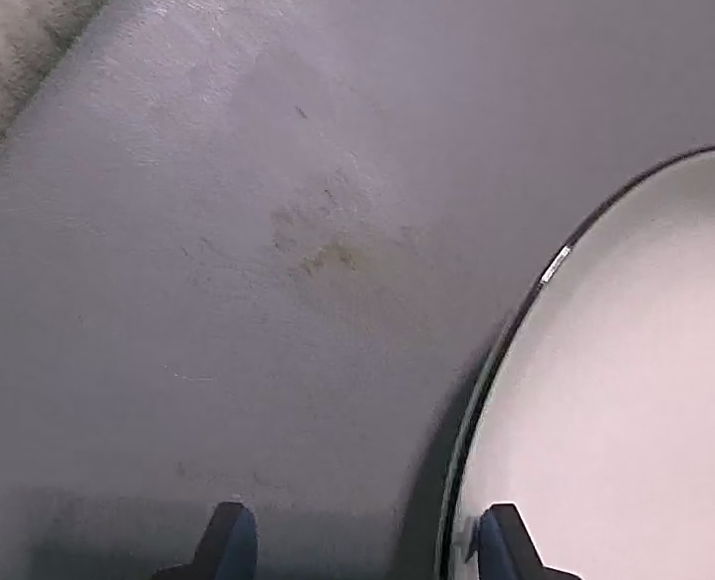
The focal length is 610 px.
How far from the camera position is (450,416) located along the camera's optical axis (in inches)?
5.14

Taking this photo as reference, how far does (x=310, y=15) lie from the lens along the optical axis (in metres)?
0.13

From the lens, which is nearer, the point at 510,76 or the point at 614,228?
the point at 614,228

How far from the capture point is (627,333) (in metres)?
0.13

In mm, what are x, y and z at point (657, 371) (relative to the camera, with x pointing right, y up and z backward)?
(70, -18, -130)

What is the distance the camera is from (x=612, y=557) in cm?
12.6

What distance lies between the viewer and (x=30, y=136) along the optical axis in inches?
4.80

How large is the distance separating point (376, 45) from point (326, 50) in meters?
0.01

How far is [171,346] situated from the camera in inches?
4.84

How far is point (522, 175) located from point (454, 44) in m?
0.04

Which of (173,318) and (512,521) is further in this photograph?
(173,318)

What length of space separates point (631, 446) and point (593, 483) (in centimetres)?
1.4

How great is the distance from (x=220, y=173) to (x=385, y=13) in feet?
0.18

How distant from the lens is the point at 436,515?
12.8 cm

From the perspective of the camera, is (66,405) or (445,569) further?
(66,405)

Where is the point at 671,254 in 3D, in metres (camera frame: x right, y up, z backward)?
(0.071, 0.010, -0.125)

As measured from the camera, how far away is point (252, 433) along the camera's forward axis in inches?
4.88

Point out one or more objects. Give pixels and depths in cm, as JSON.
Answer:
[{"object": "grey round table", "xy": [267, 137], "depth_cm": 13.0}]
